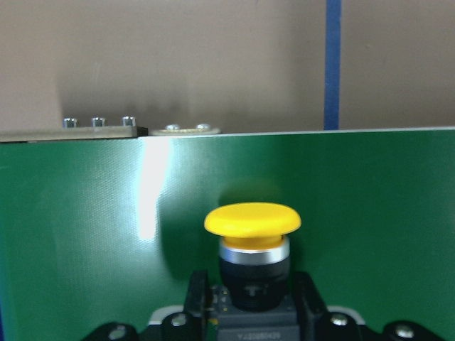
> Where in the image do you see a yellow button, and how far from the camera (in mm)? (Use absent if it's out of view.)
x=253, y=221, 133mm
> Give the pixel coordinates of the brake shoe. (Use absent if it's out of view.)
absent
